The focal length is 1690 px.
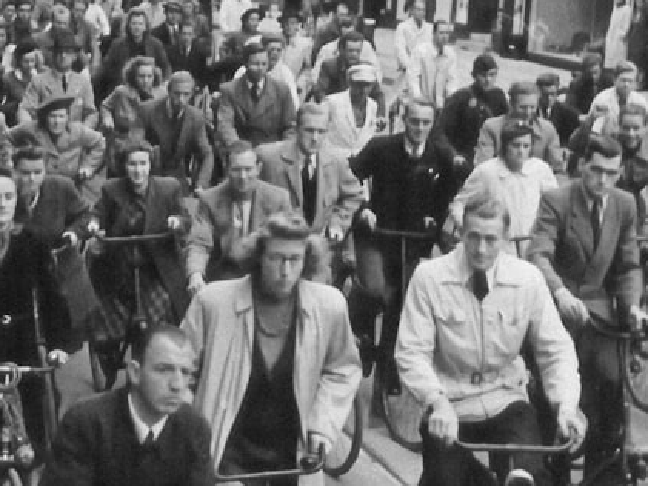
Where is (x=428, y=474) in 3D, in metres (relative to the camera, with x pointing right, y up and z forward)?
(0.38, -0.85, 6.32)

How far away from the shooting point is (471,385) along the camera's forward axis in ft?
21.0

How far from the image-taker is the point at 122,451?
183 inches

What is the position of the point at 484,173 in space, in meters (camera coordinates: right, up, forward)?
(0.90, 0.40, 9.62)

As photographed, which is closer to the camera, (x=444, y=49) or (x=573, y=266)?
(x=573, y=266)

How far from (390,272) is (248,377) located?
4258mm

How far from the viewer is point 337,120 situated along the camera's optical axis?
490 inches

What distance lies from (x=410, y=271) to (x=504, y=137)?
52.2 inches

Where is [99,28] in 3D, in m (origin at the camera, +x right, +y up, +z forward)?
(-2.81, 2.68, 20.97)

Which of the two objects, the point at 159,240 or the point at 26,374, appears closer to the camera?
the point at 26,374

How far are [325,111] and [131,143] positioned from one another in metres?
1.19

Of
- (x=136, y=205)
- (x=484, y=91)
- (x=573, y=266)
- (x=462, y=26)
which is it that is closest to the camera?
(x=573, y=266)

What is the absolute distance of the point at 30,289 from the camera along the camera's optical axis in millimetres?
7073

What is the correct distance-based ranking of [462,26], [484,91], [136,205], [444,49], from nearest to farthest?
1. [136,205]
2. [484,91]
3. [444,49]
4. [462,26]

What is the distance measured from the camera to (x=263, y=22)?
19295 mm

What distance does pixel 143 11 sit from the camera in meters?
15.8

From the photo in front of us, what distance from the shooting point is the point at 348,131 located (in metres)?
12.4

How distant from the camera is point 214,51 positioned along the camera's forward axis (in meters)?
17.9

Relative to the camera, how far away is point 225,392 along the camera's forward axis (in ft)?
19.9

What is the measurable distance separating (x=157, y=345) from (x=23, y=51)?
9.71 metres

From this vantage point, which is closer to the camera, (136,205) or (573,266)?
(573,266)

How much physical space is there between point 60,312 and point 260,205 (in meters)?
1.90

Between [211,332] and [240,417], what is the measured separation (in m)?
0.32
